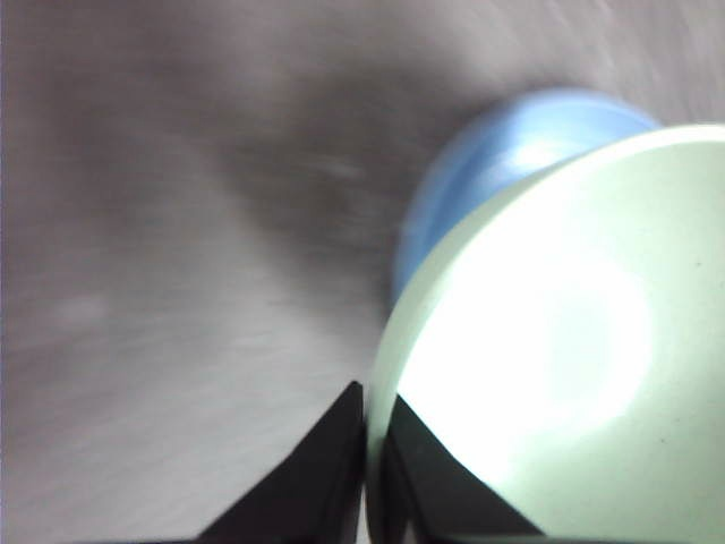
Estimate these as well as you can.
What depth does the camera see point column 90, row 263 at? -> 21.1 cm or so.
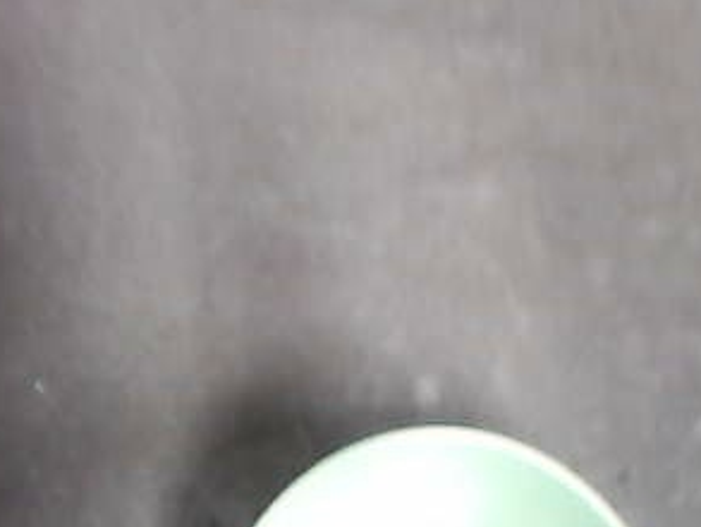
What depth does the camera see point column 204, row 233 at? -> 35.2 cm or so.
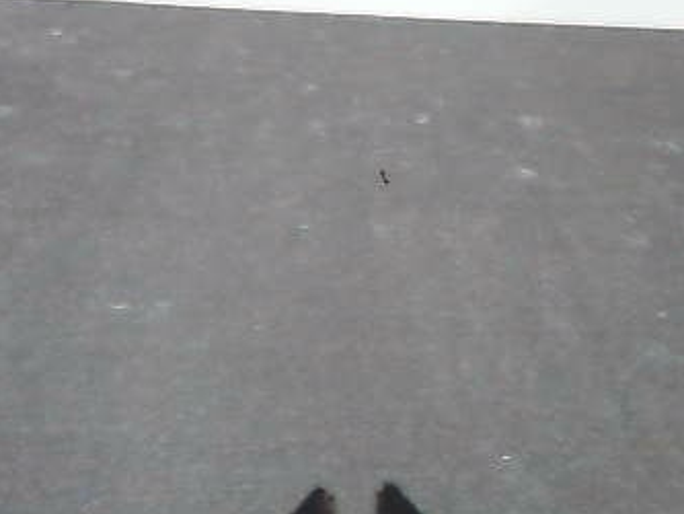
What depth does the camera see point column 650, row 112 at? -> 58.3 cm or so.
